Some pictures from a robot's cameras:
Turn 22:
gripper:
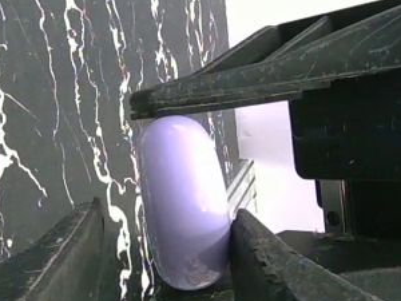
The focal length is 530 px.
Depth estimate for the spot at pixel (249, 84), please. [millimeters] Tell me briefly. Roughly 146 mm.
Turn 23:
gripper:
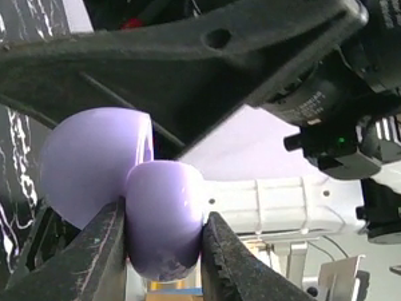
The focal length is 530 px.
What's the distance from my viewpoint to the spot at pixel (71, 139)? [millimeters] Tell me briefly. Depth: 142 mm.
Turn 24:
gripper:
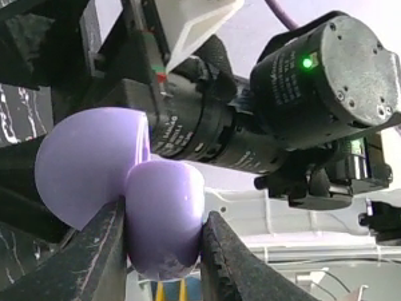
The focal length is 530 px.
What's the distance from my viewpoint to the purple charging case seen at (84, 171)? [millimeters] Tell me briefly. 141 mm or so.
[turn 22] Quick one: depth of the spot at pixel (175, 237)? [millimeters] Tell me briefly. Maybe 136 mm.
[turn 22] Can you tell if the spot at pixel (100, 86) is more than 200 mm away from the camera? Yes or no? yes
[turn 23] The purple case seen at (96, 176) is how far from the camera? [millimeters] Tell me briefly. 141 mm.
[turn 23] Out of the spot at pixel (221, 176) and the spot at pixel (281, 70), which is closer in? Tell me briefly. The spot at pixel (281, 70), I think.
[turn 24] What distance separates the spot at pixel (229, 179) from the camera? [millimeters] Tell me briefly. 939 mm or so.
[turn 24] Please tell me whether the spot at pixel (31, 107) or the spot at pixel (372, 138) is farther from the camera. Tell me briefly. It would be the spot at pixel (31, 107).
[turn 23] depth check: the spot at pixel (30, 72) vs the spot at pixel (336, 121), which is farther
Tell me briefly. The spot at pixel (336, 121) is farther.
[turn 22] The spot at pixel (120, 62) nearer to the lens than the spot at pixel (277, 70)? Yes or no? no
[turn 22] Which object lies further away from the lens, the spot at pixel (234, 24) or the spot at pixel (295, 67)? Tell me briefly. The farther one is the spot at pixel (234, 24).
